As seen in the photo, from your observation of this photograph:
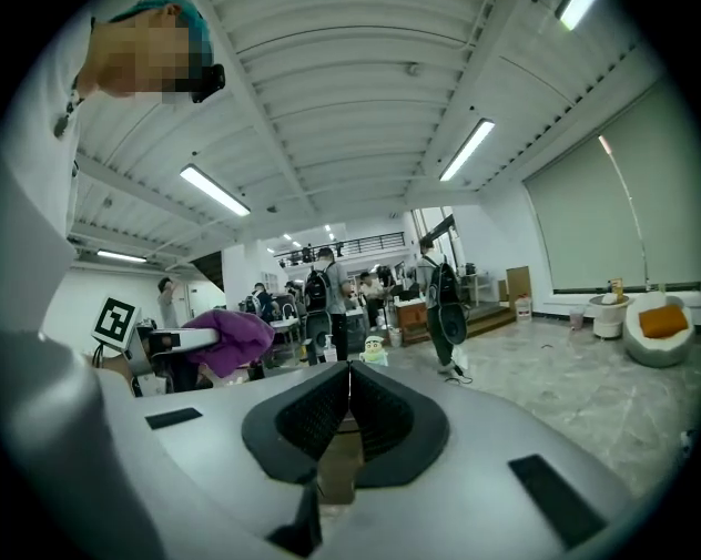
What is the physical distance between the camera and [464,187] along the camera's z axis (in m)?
2.997

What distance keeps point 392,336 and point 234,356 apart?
3.023 metres

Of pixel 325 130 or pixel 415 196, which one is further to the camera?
pixel 415 196

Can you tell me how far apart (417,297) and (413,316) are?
1.591 ft

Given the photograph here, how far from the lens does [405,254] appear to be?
15.499ft

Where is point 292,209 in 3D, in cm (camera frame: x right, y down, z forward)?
(-110.7, -135.2, 296.9)

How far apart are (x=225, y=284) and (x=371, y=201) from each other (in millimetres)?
3722

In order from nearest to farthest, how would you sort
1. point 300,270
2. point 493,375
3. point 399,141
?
1. point 493,375
2. point 399,141
3. point 300,270

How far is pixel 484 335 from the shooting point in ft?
7.630

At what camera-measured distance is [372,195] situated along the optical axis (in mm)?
3035

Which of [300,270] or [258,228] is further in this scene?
[300,270]

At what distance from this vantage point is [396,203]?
3198mm

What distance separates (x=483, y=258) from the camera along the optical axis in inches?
134.98

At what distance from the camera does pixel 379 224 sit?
4.738 meters

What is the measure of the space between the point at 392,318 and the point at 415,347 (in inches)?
34.10

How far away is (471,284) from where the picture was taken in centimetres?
370.8

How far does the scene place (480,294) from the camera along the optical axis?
140.19 inches

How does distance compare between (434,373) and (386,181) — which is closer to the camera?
(434,373)

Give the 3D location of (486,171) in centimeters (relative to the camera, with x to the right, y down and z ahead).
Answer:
(260.1, -209.0, 236.0)

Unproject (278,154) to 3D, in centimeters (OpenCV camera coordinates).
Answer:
(-76.2, -133.8, 147.2)

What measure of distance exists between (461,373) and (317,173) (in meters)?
3.161

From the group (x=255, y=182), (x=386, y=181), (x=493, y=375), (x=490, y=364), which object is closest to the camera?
(x=493, y=375)

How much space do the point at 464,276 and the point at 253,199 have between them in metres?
4.645
